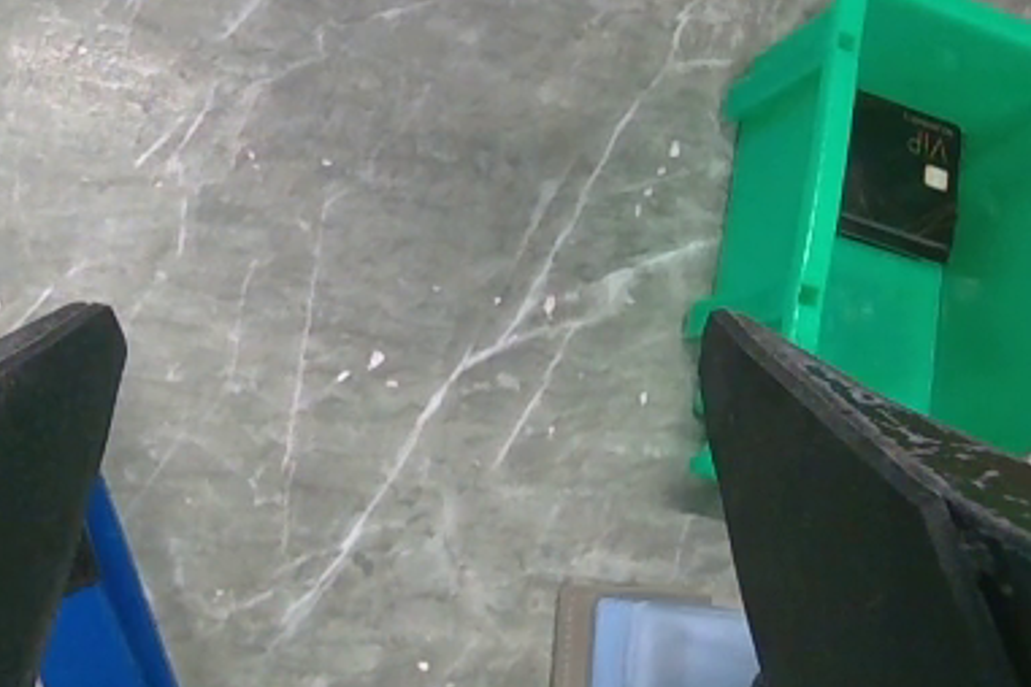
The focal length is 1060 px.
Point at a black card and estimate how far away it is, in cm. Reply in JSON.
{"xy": [905, 155], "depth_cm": 43.5}
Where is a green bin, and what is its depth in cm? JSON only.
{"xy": [989, 339], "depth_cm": 39.8}
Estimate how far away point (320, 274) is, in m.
0.371
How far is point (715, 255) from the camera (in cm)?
41.2
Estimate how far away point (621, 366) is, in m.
0.392
